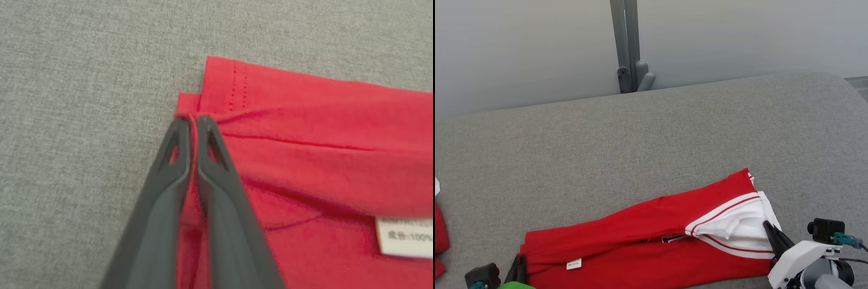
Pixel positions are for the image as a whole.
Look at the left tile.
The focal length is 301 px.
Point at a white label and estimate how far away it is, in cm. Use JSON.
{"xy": [417, 238], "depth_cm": 10.6}
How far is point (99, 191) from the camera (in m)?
0.11
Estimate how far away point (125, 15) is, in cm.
16.2
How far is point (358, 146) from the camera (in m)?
0.12
